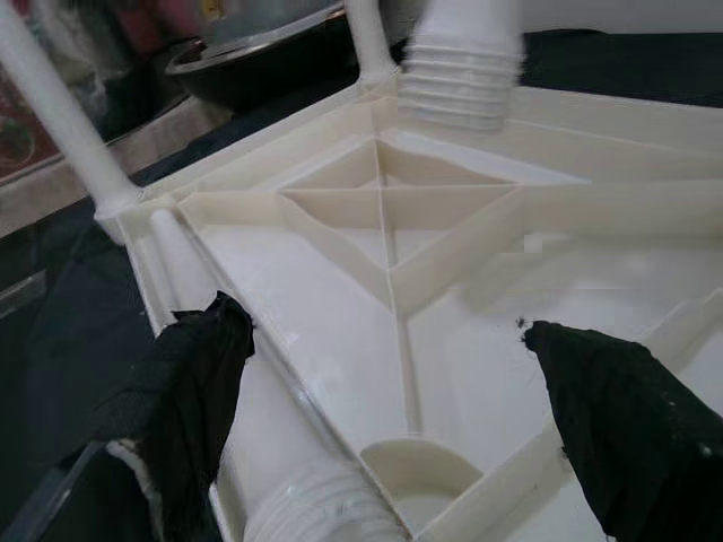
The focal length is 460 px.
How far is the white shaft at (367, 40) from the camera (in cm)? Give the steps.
Real size ≈ 3.6 cm
Edge pixels: (355, 43), (386, 37)
Size in pixels = √((386 − 355)² + (43 − 37)²) = 32 px
Depth = focal length × real size ÷ size in pixels = 460 × 3.6 ÷ 32 = 51.8 cm
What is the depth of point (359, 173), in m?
0.380
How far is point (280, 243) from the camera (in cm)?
34.9
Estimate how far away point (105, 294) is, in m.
0.379
